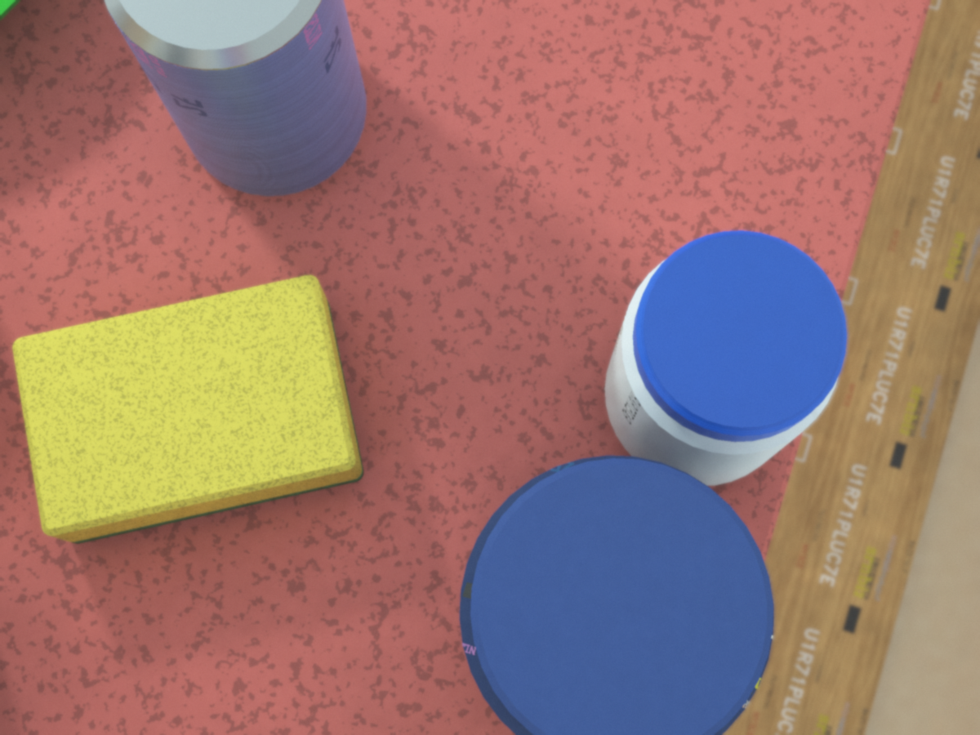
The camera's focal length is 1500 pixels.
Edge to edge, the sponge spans 3 inches.
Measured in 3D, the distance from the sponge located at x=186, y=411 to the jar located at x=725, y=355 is 7 inches.
